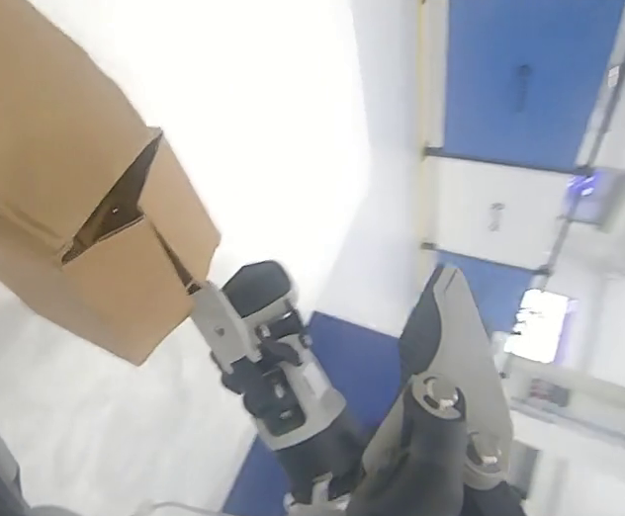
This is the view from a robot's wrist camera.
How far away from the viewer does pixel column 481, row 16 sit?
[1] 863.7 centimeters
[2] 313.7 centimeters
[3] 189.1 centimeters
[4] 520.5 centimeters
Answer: [2] 313.7 centimeters
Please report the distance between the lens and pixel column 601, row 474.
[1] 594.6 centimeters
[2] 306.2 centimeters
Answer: [1] 594.6 centimeters
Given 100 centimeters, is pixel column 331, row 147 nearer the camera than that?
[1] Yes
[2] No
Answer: [1] Yes
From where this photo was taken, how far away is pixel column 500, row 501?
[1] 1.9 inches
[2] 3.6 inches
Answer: [2] 3.6 inches
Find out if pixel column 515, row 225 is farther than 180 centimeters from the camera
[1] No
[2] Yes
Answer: [2] Yes
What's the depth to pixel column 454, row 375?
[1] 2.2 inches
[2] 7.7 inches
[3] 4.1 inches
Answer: [3] 4.1 inches
